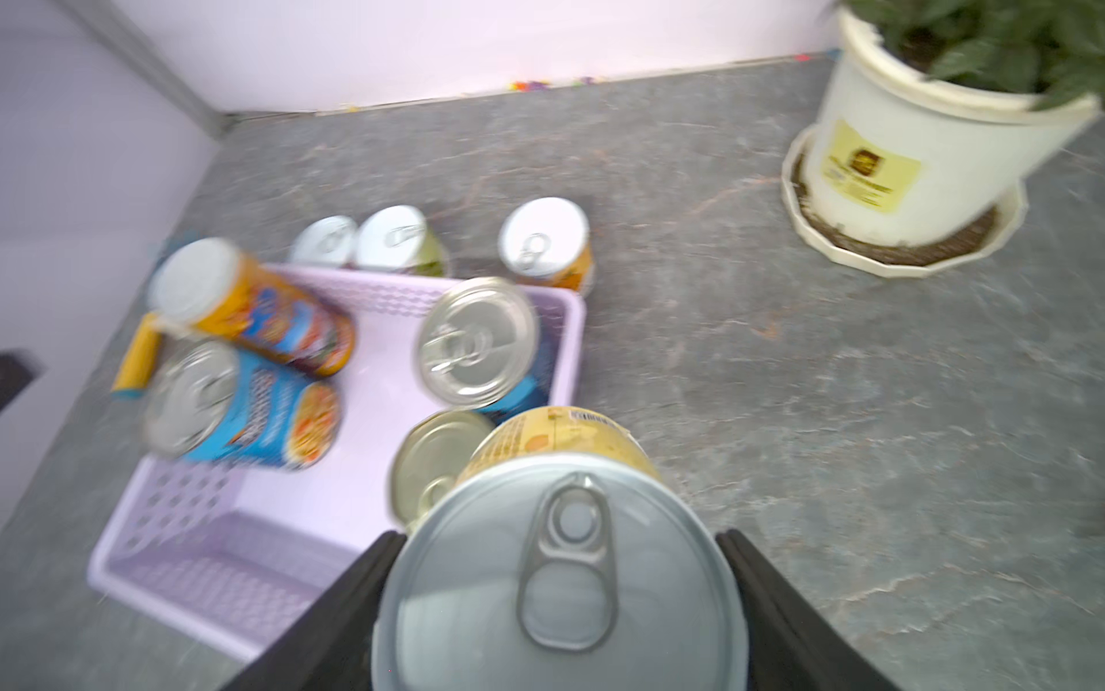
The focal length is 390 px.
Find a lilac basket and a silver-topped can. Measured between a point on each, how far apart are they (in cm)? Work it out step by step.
Lilac basket: pixel (220, 550), depth ≈ 35.1 cm
Silver-topped can: pixel (485, 353), depth ≈ 24.4 cm
Difference across the image ≈ 31.1 cm
Depth difference = 35.1 - 24.4 = 10.7 cm
Distance = √(difference across the image² + depth difference²) = √(31.1² + 10.7²) = 32.9 cm
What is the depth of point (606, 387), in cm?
33.3
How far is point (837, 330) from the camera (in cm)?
30.9
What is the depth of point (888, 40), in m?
0.22
